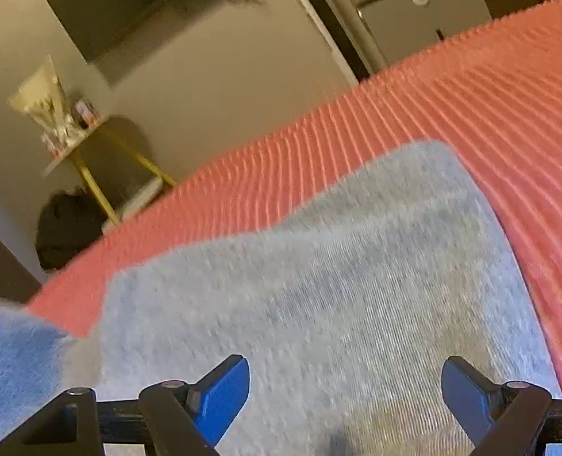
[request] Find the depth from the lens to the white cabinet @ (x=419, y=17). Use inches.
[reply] 48.5 in
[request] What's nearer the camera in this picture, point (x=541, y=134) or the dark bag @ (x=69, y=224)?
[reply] Point (x=541, y=134)
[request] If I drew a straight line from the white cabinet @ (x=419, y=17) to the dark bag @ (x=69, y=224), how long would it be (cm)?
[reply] 187.9 cm
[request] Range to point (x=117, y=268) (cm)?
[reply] 58.9 cm
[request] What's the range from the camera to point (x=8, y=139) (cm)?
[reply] 222.1 cm
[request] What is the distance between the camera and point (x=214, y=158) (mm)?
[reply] 2169 mm
